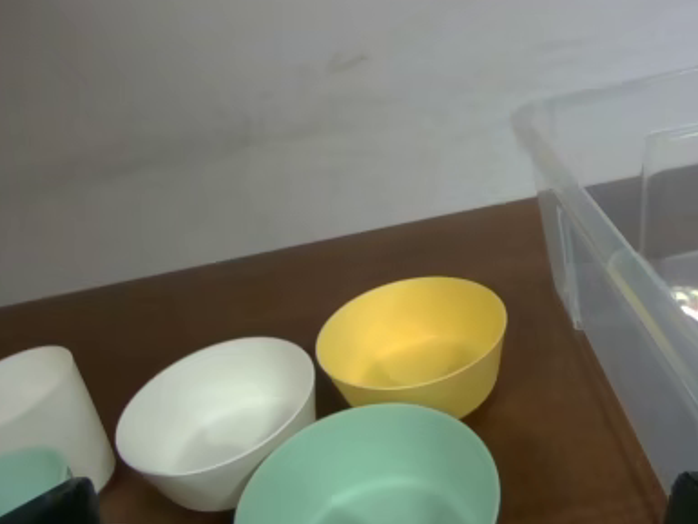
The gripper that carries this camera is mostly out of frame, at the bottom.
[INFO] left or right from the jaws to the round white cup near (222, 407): Left
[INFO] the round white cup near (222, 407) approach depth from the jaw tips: 0.25 metres
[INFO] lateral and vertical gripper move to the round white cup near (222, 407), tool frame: Left: 0.11 metres, down: 0.16 metres
